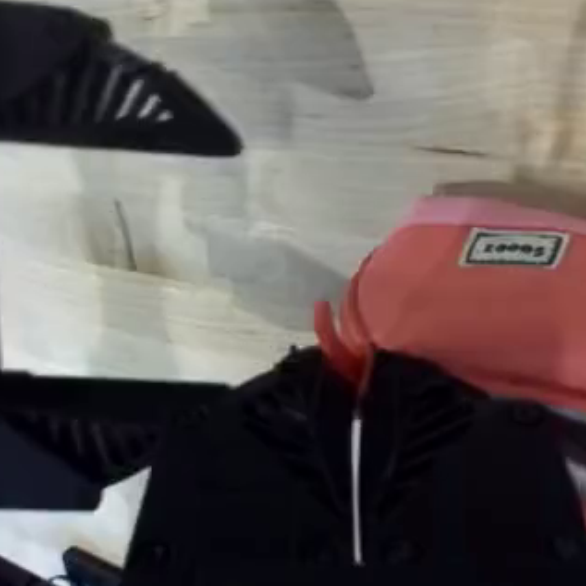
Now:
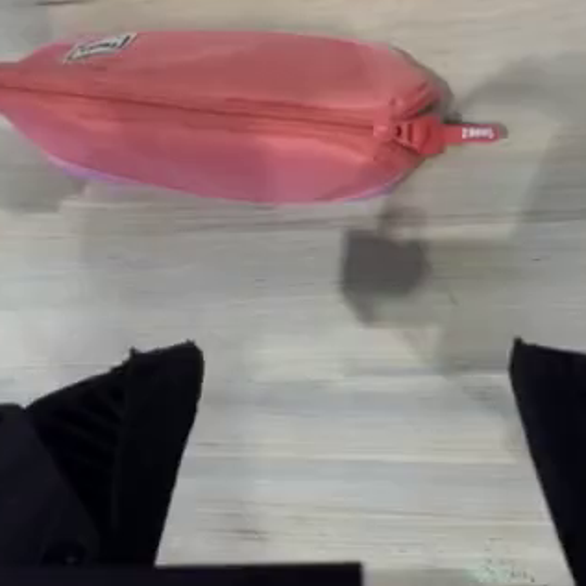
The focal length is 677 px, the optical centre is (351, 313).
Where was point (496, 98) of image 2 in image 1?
out of view
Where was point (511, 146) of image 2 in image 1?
out of view
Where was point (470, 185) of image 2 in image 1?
out of view
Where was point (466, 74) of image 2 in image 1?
out of view
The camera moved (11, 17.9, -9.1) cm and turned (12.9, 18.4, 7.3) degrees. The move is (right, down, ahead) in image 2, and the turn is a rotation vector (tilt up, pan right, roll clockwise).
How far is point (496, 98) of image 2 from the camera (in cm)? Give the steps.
Same point in image 1: out of view, so can't triangulate
Depth by eye ≈ 36.4 cm
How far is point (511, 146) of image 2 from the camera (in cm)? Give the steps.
Same point in image 1: out of view, so can't triangulate
Depth by eye ≈ 36.9 cm
